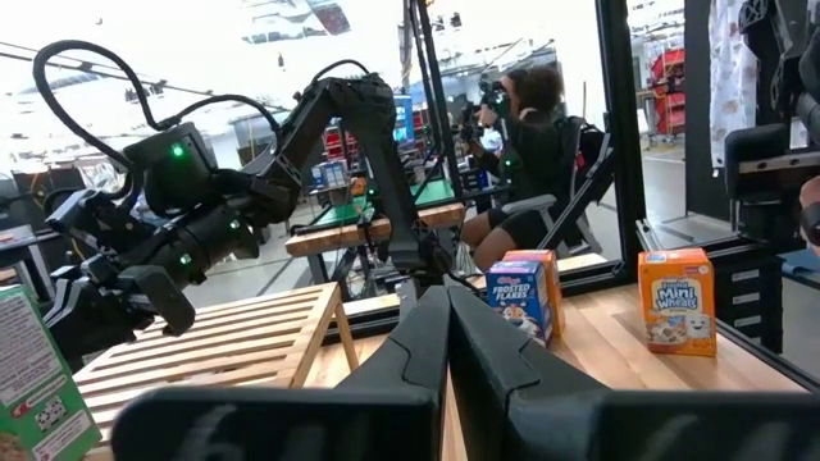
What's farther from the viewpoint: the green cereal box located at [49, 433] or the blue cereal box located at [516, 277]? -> The blue cereal box.
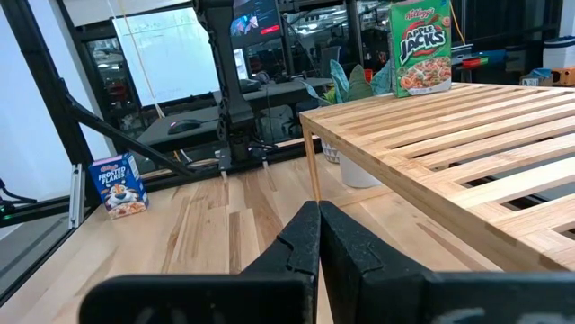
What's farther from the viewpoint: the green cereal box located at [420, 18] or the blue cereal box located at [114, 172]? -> The blue cereal box.
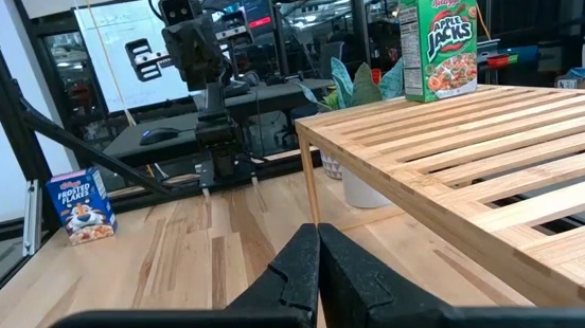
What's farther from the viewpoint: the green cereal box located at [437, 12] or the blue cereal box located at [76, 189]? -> The blue cereal box.
